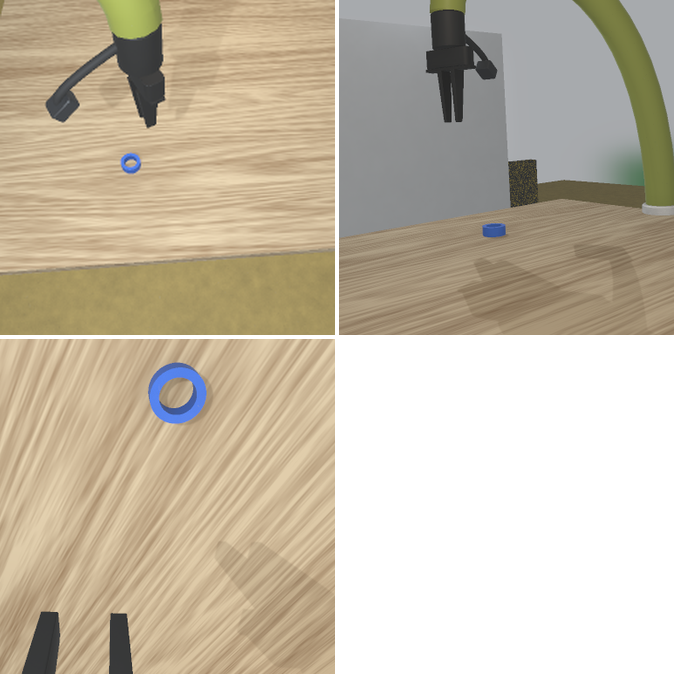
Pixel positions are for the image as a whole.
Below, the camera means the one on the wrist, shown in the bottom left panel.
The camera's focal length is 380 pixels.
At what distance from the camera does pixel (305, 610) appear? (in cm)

51.4 cm

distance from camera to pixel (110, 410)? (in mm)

340 mm

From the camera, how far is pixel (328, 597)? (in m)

0.504 m

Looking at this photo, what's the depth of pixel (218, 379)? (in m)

0.339 m

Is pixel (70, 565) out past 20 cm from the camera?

yes

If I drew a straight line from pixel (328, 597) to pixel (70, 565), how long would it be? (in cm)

32.2 cm

